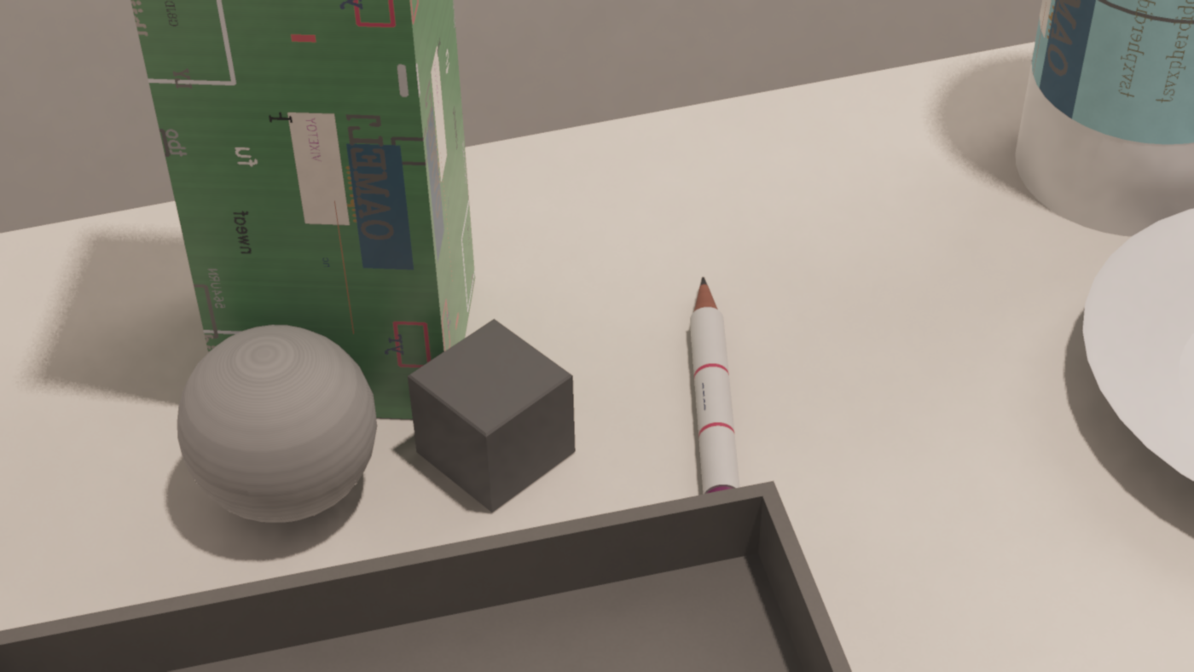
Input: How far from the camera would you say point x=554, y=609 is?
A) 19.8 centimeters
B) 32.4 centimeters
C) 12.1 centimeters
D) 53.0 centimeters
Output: D) 53.0 centimeters
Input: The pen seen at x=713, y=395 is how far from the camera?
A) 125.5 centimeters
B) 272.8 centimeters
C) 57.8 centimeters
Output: C) 57.8 centimeters
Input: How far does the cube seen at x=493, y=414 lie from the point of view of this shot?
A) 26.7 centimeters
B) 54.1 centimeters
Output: B) 54.1 centimeters
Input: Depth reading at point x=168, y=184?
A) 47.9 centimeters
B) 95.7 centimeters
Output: B) 95.7 centimeters
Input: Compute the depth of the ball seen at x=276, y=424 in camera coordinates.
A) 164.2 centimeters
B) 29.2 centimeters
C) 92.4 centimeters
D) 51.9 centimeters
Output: D) 51.9 centimeters
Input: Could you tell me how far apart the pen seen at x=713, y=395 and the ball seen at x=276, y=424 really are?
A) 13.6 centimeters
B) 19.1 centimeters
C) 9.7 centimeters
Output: A) 13.6 centimeters
